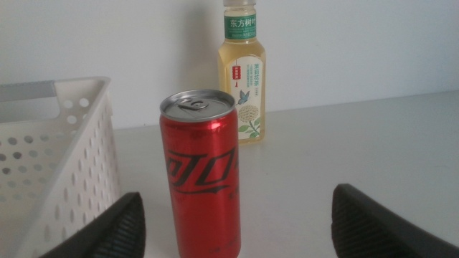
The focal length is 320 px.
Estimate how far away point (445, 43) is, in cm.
55.9
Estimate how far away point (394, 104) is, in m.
0.592
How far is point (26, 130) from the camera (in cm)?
33.3
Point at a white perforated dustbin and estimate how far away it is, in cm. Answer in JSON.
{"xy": [49, 161], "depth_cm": 35.1}
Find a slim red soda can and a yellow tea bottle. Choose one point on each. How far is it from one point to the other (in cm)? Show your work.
Slim red soda can: pixel (203, 182), depth ~ 23.3 cm
Yellow tea bottle: pixel (244, 72), depth ~ 42.0 cm
Difference across the image ~ 11.9 cm
Depth difference = 42.0 - 23.3 = 18.7 cm
Straight-line distance = sqrt(difference across the image**2 + depth difference**2) = sqrt(11.9**2 + 18.7**2) = 22.2 cm
